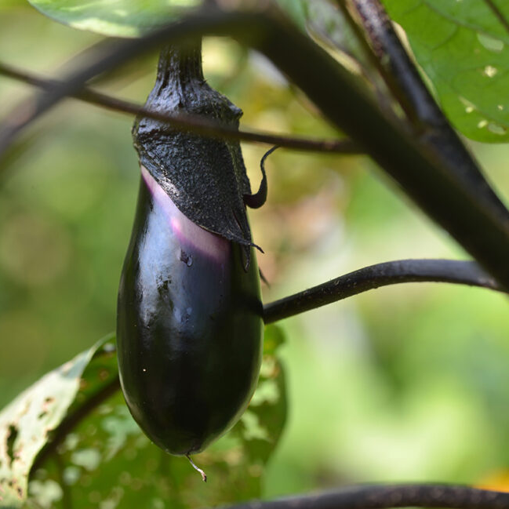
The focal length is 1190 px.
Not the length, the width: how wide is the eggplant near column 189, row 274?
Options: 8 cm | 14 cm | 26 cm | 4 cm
4 cm
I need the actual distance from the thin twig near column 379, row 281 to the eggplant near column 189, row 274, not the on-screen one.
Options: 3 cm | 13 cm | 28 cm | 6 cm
6 cm
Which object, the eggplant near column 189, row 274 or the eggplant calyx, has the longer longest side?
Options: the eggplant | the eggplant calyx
the eggplant
